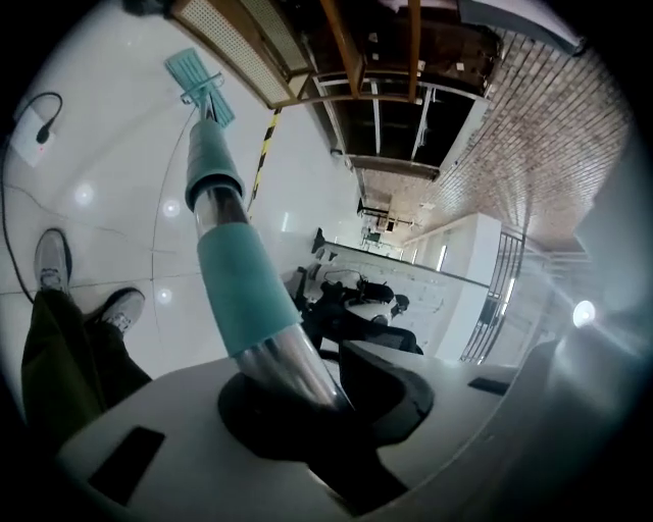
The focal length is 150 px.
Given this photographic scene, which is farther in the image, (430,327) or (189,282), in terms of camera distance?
(430,327)

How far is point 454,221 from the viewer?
3181mm

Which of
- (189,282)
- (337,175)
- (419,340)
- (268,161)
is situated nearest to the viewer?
(189,282)

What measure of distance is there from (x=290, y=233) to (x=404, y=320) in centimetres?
195.3

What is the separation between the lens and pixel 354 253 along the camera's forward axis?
1.472 m

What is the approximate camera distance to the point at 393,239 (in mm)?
4921

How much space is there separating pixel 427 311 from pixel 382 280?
0.813 m

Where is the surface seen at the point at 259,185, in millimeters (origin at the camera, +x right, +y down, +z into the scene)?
(-340, -386, 695)

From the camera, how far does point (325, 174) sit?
1394mm

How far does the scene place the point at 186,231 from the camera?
41.7 centimetres

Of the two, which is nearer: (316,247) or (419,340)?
(316,247)

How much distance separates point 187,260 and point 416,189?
124.70 inches

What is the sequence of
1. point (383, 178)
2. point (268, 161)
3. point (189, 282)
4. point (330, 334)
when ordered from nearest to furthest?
1. point (189, 282)
2. point (268, 161)
3. point (330, 334)
4. point (383, 178)

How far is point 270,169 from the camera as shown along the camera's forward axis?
2.385ft

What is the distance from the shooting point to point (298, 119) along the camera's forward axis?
0.762m

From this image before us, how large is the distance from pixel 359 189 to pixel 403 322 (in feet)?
8.951

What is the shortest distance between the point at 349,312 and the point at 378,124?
1.241 metres

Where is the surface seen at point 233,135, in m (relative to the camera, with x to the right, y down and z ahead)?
(-0.376, -0.508, 0.456)

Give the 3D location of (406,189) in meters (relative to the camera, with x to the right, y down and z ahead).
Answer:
(1.477, -1.344, 2.520)

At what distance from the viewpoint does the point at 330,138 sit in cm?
121.9

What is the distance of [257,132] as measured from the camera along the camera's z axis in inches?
21.79

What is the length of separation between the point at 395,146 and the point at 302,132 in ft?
2.600

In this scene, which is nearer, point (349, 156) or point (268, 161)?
point (268, 161)
